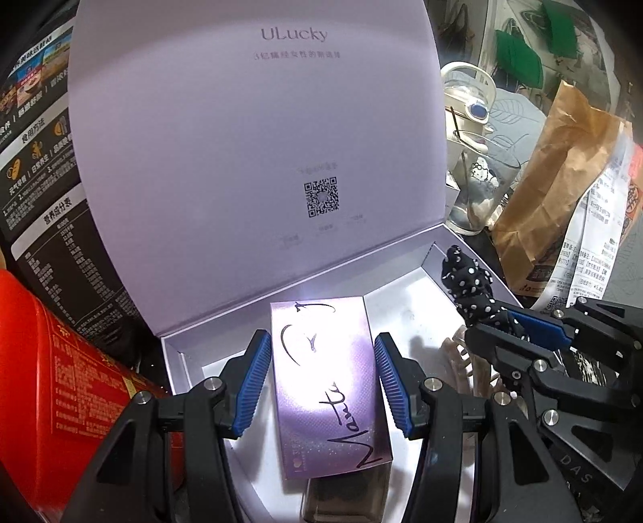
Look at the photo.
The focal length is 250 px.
Query: Is it the case that the carton at (329, 386) is closer to the camera than the spot at (274, 431)?
[A] No
[B] Yes
Result: [B] Yes
Query: how far away is the spot at (234, 181) from the camera in this shot
[A] 4.7 centimeters
[B] 44.9 centimeters
[C] 21.2 centimeters
[D] 10.0 centimeters
Result: [D] 10.0 centimeters
Query: Which is nearer to us in this shot, the spot at (431, 143) or the spot at (237, 468)?
[A] the spot at (237, 468)
[B] the spot at (431, 143)
Result: [A] the spot at (237, 468)
Query: Camera-to-spot at (318, 133) range?
[A] 3.8 centimeters
[B] 6.4 centimeters
[C] 17.8 centimeters
[D] 10.7 centimeters
Result: [D] 10.7 centimeters
